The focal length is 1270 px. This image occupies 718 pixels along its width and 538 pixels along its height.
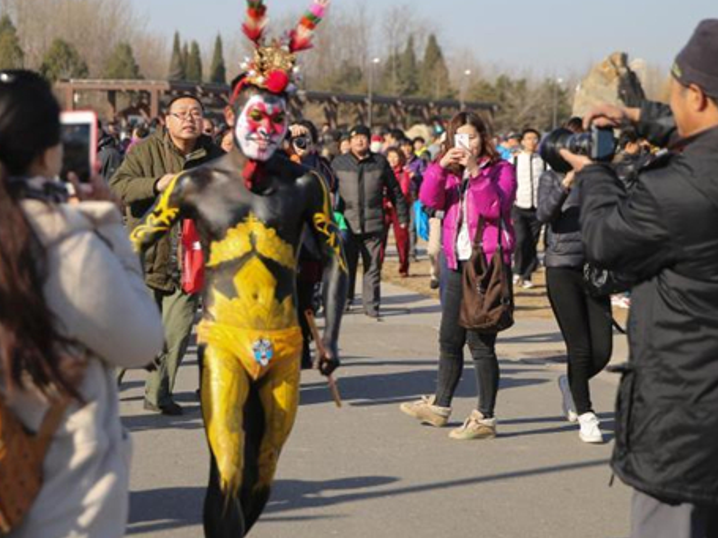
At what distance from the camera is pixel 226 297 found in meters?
5.02

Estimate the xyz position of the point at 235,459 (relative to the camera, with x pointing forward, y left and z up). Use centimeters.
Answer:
(484, 47, -73)

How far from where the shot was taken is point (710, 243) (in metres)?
3.77

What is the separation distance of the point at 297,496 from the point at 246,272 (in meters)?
2.30

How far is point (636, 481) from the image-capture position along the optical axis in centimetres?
388

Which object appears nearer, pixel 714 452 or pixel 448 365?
pixel 714 452

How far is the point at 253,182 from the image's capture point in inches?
203

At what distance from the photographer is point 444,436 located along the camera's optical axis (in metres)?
8.65

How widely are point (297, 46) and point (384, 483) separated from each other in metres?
2.94

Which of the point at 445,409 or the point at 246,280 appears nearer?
the point at 246,280

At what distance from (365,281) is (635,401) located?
36.3 feet

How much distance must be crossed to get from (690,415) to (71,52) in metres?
58.3

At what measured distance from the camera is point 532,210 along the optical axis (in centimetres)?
1749

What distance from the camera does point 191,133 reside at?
8432 millimetres

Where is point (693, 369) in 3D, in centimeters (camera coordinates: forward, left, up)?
(382, -99, -30)

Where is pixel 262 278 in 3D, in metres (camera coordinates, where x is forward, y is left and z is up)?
(5.07, 0.38, -0.04)

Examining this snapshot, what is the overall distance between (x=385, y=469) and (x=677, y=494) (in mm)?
3971

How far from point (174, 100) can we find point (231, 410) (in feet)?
13.7

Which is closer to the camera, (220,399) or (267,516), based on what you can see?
(220,399)

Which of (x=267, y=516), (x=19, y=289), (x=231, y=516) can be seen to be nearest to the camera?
(x=19, y=289)

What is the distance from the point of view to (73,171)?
3154 mm

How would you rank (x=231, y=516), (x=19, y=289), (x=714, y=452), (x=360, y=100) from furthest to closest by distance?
(x=360, y=100)
(x=231, y=516)
(x=714, y=452)
(x=19, y=289)

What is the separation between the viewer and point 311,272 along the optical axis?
5517 mm
